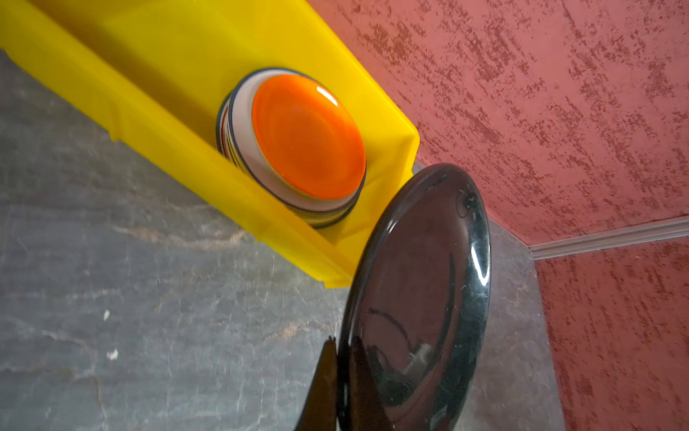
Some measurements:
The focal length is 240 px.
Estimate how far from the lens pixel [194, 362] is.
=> approximately 214 mm
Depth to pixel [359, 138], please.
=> approximately 328 mm
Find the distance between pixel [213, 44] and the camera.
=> approximately 314 mm
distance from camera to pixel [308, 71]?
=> approximately 347 mm
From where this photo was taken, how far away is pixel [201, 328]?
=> approximately 224 mm
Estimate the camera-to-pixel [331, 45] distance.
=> approximately 313 mm
